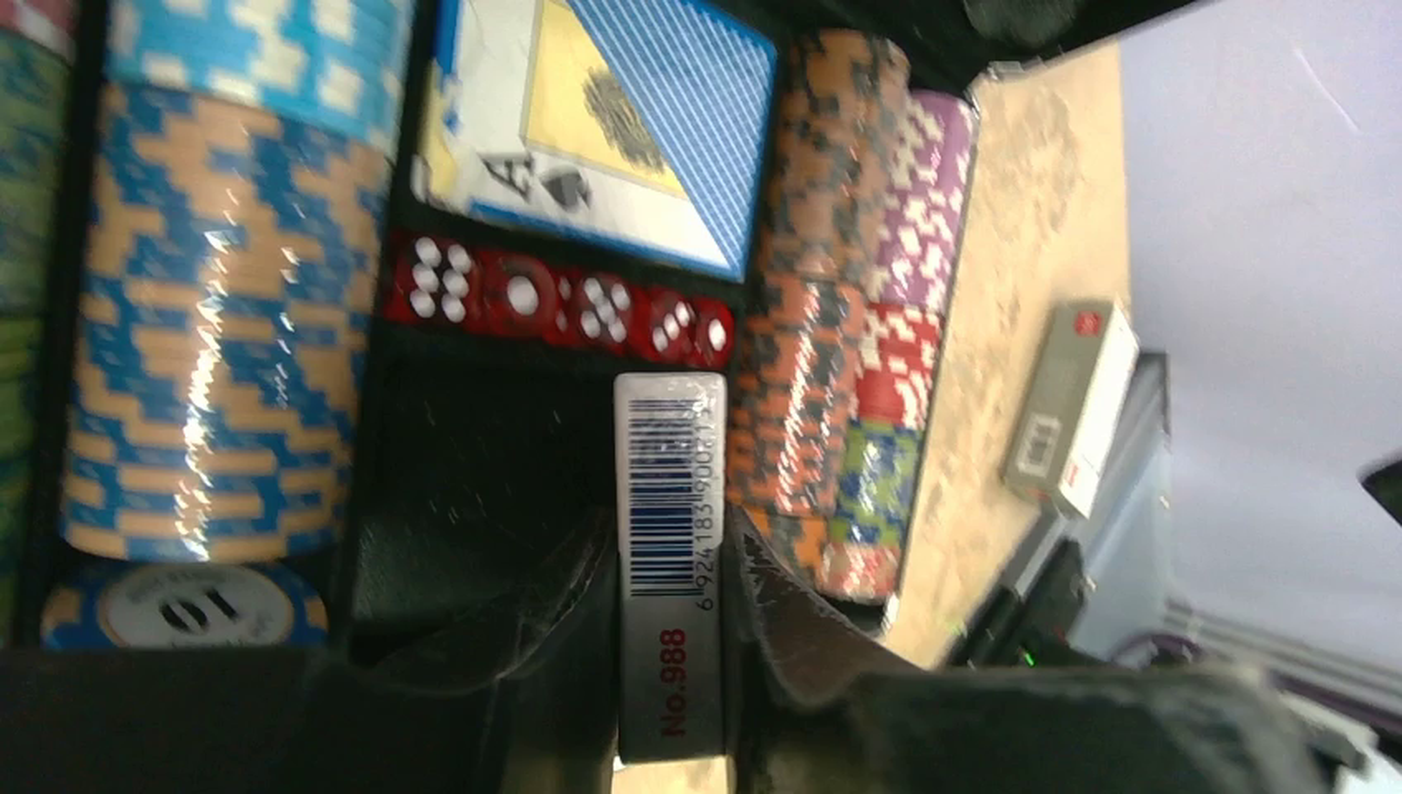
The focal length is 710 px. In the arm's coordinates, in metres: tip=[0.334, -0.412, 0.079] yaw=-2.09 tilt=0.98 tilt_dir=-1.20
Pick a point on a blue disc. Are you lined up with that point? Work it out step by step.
Blue disc: pixel (129, 604)
Where the gripper would land, going straight down: (539, 478)
Gap right in the image ≈ -0.087 m
Gap up in the image ≈ -0.003 m
Image right, in the arm's axes = (cos(yaw), sin(yaw)) = (cos(-2.09), sin(-2.09)) = (-0.496, -0.868)
Image up, in the arm's axes = (-sin(yaw), cos(yaw)) = (0.868, -0.496)
Move = gap right × image right + gap up × image up = -0.087 × (-0.496, -0.868) + (-0.003) × (0.868, -0.496) = (0.041, 0.077) m
Goal = tip + move = (0.334, -0.412) + (0.041, 0.077) = (0.375, -0.335) m
Distance to move = √(0.041² + 0.077²) = 0.087 m
Lined up (within 0.02 m)? 0.087 ≥ 0.02, so no
